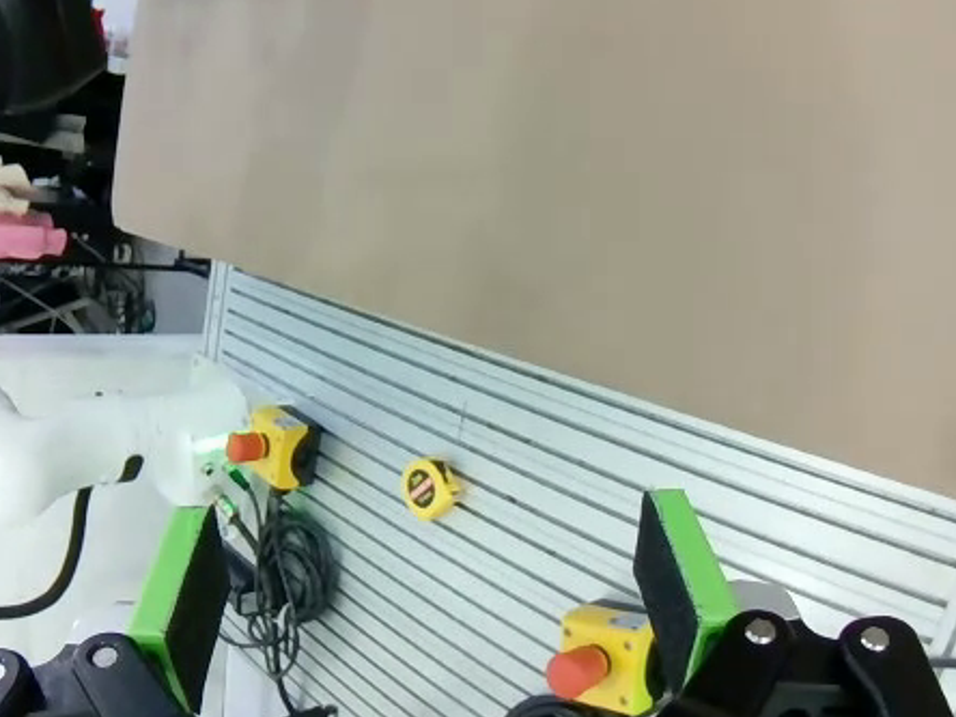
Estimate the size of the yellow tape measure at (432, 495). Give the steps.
Physical size ~ 6.1 cm
Opposite edges: (413, 462), (444, 514)
Apparent size = sqrt((444 - 413)**2 + (514 - 462)**2) = 61 px
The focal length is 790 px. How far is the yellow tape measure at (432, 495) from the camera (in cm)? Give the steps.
Distance = focal length * physical size / apparent size = 790 * 6.1 / 61 = 79.0 cm
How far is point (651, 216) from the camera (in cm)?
46.3
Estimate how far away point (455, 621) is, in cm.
76.2
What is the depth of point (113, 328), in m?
3.310
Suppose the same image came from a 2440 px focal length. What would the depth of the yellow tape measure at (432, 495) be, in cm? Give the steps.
Distance = focal length * physical size / apparent size = 2440 * 6.1 / 61 = 244.0 cm
